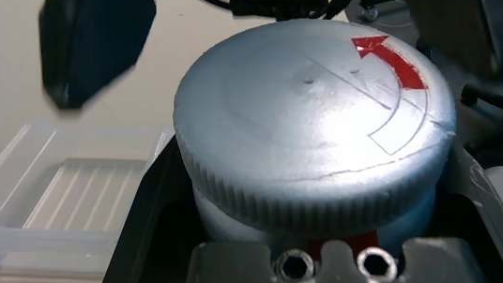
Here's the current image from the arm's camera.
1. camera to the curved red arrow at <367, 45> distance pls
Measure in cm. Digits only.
10.1
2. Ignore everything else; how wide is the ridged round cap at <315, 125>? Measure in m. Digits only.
0.063
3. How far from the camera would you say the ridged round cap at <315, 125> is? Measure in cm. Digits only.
8.3
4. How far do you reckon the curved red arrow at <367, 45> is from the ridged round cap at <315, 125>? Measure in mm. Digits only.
32
